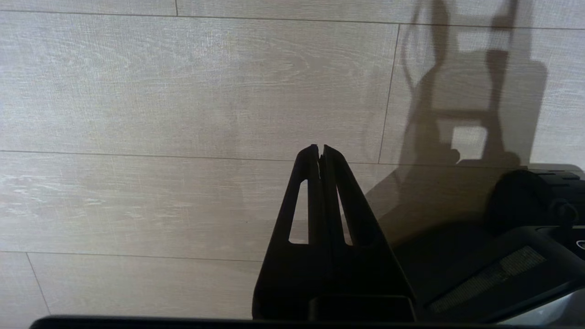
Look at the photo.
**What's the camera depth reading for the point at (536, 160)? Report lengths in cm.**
44.6 cm

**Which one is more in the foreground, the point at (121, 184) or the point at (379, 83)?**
The point at (379, 83)

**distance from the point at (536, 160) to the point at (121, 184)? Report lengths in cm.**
65.0 cm

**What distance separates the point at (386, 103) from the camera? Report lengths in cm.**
41.9 cm

